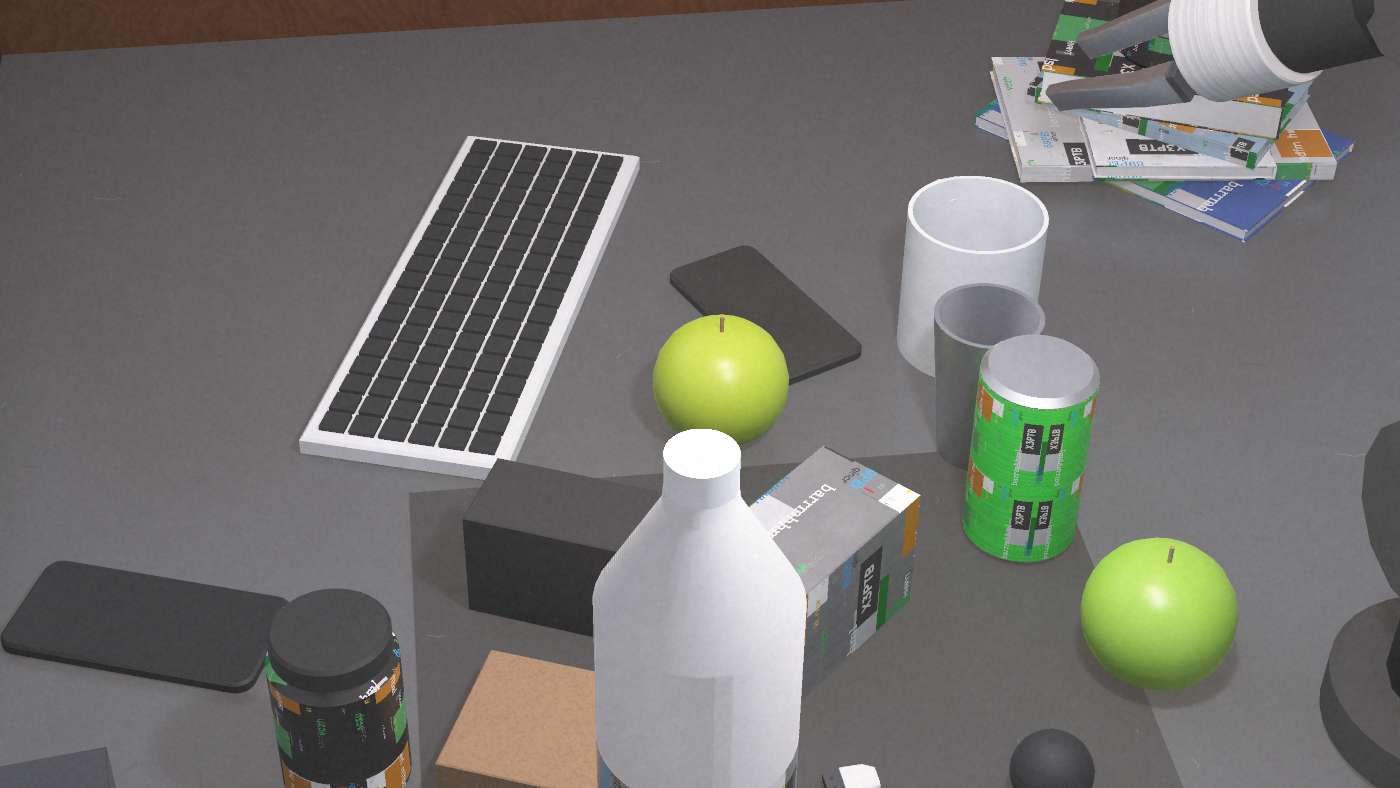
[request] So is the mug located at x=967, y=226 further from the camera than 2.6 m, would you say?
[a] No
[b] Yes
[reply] [a] No
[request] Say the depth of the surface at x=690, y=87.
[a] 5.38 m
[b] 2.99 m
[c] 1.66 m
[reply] [c] 1.66 m
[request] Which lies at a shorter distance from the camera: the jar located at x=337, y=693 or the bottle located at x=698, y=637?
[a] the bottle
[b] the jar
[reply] [a] the bottle
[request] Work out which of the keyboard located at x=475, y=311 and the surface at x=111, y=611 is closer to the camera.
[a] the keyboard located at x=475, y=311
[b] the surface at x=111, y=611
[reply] [b] the surface at x=111, y=611
